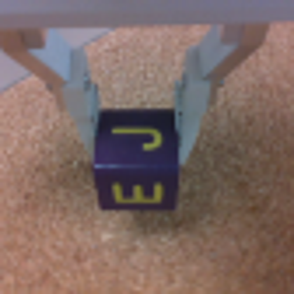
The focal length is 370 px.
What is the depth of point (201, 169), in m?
0.24
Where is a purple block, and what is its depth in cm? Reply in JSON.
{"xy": [134, 166], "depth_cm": 15.4}
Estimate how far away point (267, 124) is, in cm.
25.6
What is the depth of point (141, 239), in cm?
21.2
